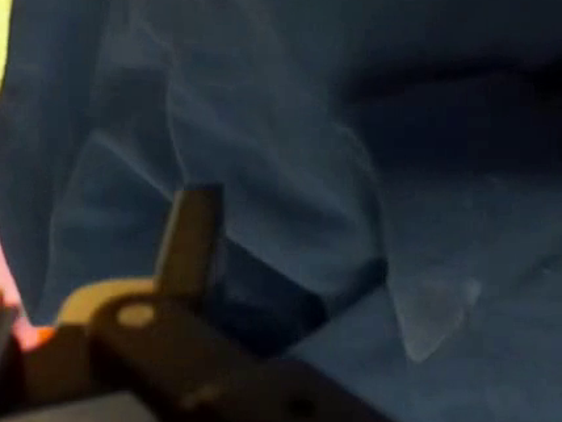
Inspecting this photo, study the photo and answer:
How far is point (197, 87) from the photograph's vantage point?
237 millimetres

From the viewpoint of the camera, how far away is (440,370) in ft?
0.798

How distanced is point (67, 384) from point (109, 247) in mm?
212

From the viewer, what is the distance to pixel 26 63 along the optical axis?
365 mm

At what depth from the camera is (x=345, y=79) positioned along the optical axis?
0.644 ft

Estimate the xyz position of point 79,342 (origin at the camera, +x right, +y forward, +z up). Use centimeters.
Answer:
(-2.4, 11.8, -1.5)

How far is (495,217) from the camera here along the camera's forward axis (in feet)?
0.628

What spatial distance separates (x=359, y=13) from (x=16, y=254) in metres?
0.226

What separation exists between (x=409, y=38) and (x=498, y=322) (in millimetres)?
74

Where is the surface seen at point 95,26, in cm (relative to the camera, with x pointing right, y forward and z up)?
(-6.6, 34.0, 6.5)

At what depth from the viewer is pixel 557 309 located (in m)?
0.219

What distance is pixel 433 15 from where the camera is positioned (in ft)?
0.612

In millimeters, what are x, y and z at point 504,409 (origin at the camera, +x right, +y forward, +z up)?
(58, 252, -51)

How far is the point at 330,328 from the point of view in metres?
0.245

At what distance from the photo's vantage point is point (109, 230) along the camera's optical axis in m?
0.318
